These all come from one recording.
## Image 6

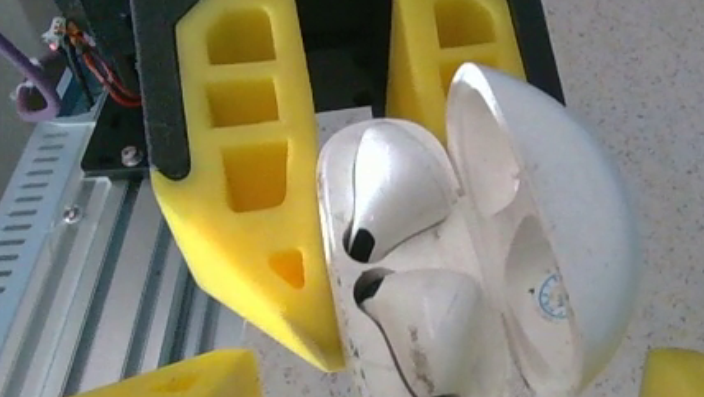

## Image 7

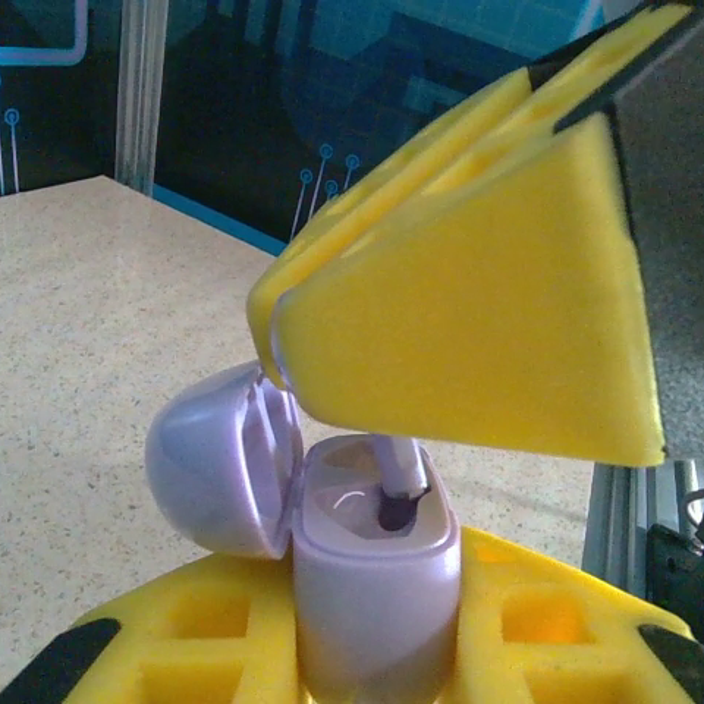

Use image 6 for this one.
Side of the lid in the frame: right.
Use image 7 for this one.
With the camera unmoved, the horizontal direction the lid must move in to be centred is right.
